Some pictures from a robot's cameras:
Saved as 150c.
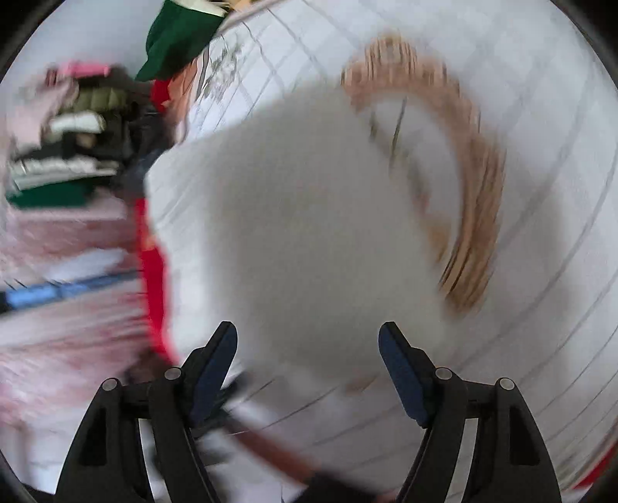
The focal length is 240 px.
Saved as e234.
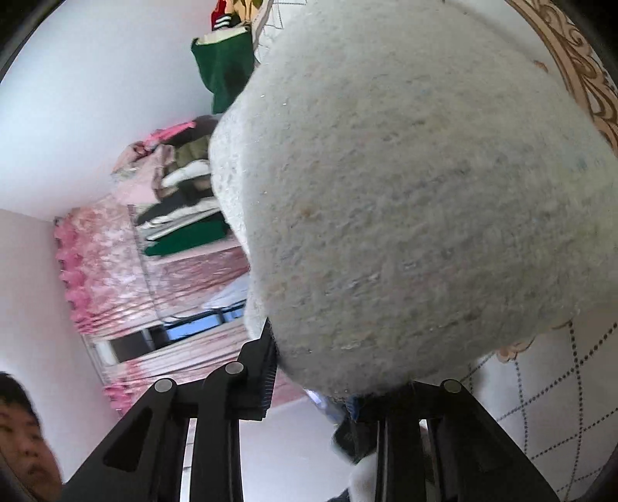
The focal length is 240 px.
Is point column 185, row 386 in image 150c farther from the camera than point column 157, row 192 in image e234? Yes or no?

No.

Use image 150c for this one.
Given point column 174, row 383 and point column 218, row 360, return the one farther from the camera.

point column 218, row 360

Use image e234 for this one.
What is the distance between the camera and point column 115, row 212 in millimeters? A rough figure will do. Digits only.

1407

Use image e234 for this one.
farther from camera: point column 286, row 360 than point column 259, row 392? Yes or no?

Yes.

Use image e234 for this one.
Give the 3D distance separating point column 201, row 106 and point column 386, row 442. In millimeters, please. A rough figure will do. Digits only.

1675

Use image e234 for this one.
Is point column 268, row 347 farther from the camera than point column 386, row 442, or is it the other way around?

point column 268, row 347

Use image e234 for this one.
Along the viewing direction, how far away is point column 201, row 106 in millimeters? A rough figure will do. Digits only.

1151

